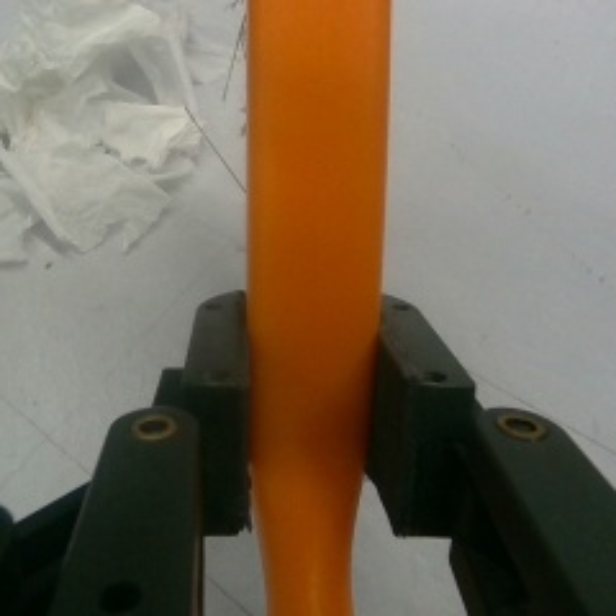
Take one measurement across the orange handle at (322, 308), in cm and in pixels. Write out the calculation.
Actual span: about 2.1 cm
Edge pixels: (250, 308), (378, 308)
Apparent span = 378 - 250 = 128 px
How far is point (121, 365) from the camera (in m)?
0.18
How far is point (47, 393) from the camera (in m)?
0.18
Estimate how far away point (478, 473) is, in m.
0.07
